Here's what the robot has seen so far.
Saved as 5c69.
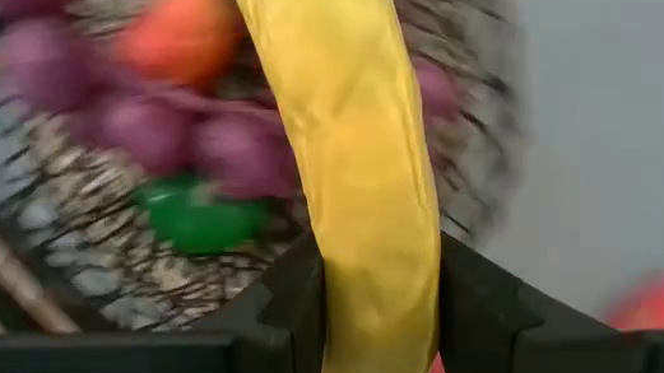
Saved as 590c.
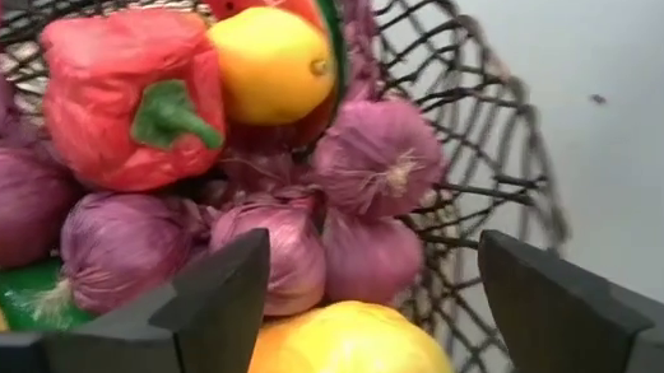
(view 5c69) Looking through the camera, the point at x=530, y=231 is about 34 centimetres away.
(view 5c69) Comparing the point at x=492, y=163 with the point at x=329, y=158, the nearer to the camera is the point at x=329, y=158.
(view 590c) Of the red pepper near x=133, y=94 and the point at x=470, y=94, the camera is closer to the red pepper near x=133, y=94.
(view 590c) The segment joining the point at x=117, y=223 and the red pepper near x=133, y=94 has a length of 5 centimetres.
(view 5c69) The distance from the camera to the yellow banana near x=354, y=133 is 8 centimetres.
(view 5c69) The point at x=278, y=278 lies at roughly 8 centimetres from the camera.
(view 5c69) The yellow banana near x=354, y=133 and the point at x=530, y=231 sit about 31 centimetres from each other.
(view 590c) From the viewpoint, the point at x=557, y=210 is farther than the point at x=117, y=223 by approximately 12 centimetres.
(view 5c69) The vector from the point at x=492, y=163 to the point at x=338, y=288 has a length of 28 centimetres.
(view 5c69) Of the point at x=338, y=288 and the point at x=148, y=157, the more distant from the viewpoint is the point at x=148, y=157.
